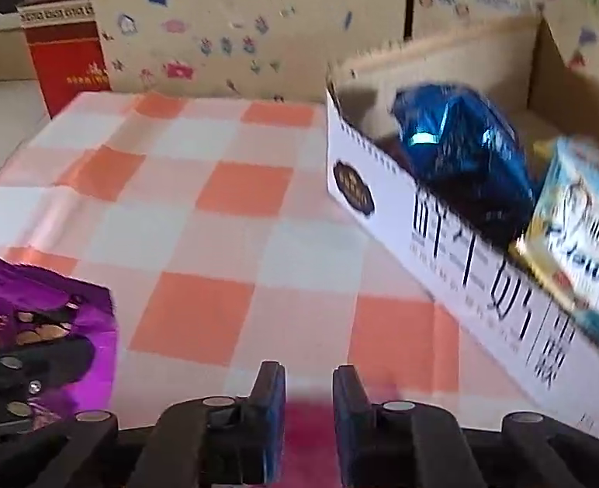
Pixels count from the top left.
the white cardboard box at pixel (447, 249) depth estimate:
27 cm
the pink snack packet at pixel (315, 482) z-depth:
23 cm
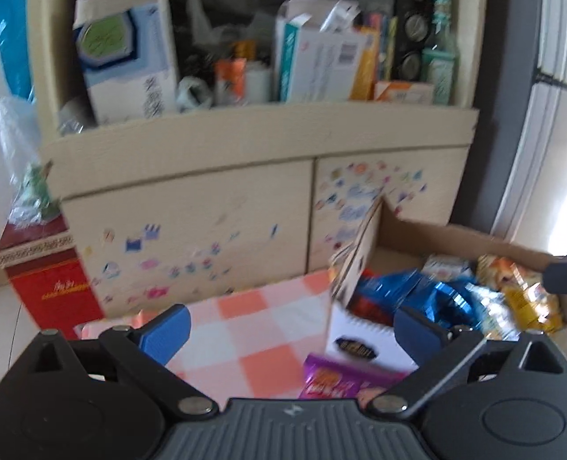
the spot at pixel (312, 195) depth estimate:
37 cm
the purple packet at pixel (340, 380) z-depth:
25 cm
